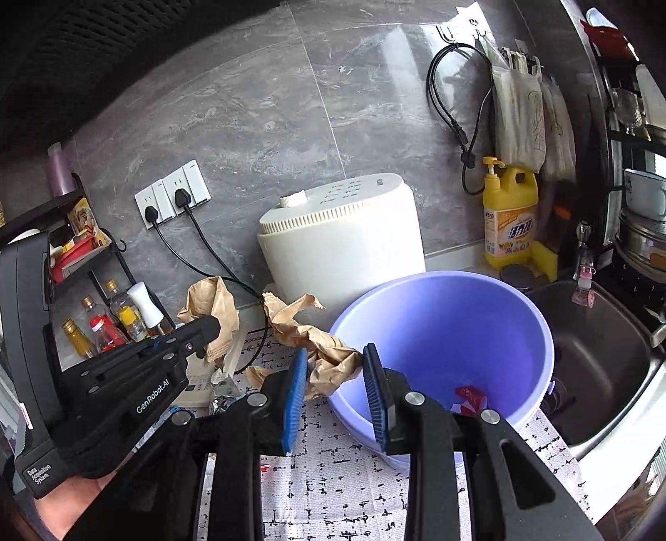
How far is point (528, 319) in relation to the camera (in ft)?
0.57

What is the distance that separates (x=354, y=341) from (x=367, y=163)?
0.34 m

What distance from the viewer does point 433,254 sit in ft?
1.74

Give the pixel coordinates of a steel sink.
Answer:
(600, 358)

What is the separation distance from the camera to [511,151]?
0.36 meters

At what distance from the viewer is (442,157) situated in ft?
1.41

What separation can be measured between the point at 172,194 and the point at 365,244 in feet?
1.37

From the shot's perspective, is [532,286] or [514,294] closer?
[514,294]

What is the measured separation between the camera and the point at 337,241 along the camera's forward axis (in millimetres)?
258

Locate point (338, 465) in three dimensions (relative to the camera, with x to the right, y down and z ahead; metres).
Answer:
(0.007, 0.223, 0.259)

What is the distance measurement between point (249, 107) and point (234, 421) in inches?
19.18

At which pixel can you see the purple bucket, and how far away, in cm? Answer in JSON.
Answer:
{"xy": [520, 316], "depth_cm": 18.7}

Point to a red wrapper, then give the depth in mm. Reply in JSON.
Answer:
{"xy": [470, 398], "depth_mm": 263}

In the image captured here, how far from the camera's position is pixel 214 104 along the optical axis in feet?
1.15

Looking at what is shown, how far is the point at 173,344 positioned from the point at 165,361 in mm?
28

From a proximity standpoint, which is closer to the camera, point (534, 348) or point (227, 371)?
point (534, 348)

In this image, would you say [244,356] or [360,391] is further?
[244,356]

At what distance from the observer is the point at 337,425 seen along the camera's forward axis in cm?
31.2

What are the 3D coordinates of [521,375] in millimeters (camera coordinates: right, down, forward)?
(169, 81, 172)

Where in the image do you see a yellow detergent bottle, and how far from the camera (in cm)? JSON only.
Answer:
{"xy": [510, 217], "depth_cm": 41.1}

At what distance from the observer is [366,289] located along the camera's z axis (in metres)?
0.28
